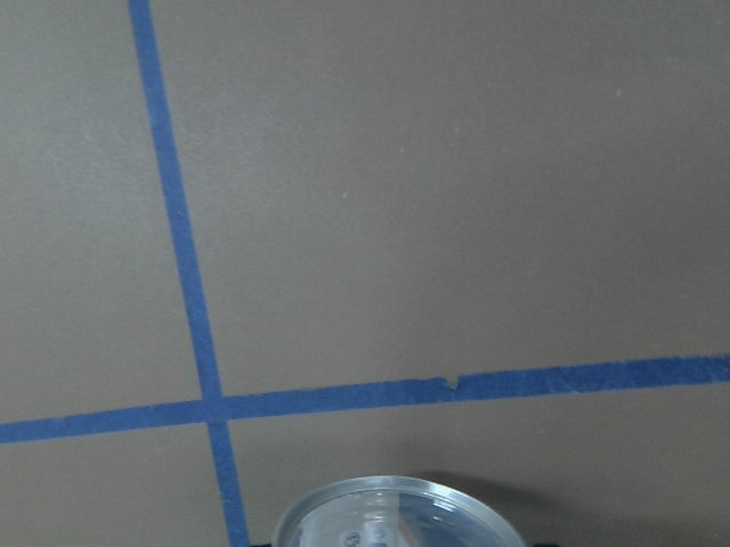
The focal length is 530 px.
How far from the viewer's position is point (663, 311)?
0.580 feet

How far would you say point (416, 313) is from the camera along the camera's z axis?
0.200m

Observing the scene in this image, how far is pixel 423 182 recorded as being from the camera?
7.70 inches

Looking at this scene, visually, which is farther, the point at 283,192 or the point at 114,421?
the point at 114,421

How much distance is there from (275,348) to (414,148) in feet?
0.318

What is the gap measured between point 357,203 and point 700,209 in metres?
0.117

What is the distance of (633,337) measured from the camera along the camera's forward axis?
18.0cm

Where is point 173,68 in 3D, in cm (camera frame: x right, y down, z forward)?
(-8.0, -8.6, 22.1)

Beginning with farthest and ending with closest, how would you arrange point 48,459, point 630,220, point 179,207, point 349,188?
point 48,459, point 179,207, point 349,188, point 630,220

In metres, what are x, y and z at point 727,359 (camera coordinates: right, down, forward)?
(0.119, 0.028, 0.173)

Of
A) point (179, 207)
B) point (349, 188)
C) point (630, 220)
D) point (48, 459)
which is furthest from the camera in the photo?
point (48, 459)

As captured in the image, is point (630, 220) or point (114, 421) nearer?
point (630, 220)

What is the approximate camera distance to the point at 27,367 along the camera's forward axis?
0.254 meters

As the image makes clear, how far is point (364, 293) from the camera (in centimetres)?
20.5

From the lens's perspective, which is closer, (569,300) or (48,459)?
(569,300)

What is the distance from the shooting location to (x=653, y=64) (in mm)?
172

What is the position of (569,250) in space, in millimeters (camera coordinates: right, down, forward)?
(71, -9, 183)

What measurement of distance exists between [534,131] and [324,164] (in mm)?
78

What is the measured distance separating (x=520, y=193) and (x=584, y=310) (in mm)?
46

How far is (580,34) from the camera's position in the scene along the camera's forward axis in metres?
0.177

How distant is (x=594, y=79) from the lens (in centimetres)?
17.7
